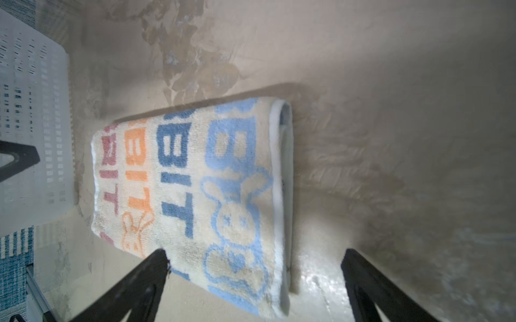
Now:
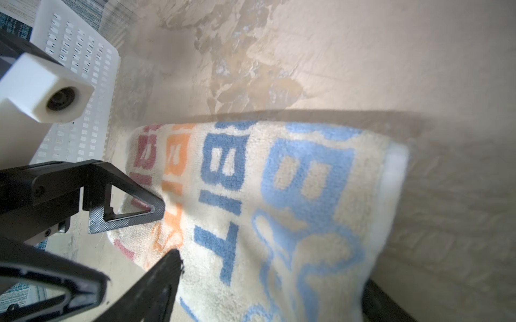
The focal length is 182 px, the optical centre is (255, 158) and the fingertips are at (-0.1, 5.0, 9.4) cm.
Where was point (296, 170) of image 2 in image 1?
[228, 141]
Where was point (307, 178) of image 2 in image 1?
[235, 144]
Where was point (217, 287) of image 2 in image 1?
[184, 241]
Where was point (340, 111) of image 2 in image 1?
[267, 87]
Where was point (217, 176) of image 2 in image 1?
[170, 158]
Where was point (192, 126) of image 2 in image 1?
[145, 120]
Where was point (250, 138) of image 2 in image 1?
[192, 125]
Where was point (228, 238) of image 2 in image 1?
[187, 204]
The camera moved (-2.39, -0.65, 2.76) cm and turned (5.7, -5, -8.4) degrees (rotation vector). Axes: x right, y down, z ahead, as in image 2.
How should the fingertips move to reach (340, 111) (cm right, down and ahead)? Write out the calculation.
In image 1: (267, 87)
Lens distortion: small
Without the rotation = (267, 87) rotated by (-5.7, 5, 8.4) degrees = (291, 110)
Parallax in x = 291 - 340 = -49 px
Pixels from centre = 291 - 255 = 36 px
Depth = (focal length * move right - pixels from centre * move ahead) / parallax = (182 * (-2.39) - 36 * 2.76) / (-49) = (-434.98 - 99.36) / (-49) = -534.34 / (-49) = 10.9 cm
Right of the camera: about 5.1 cm
Down from the camera: about -2.6 cm
From the fingertips = (right, down, depth) - fingertips = (5.1, -2.6, 10.9) - (-0.1, 5.0, 9.4) = (5.2, -7.6, 1.5) cm
Between the fingers? no
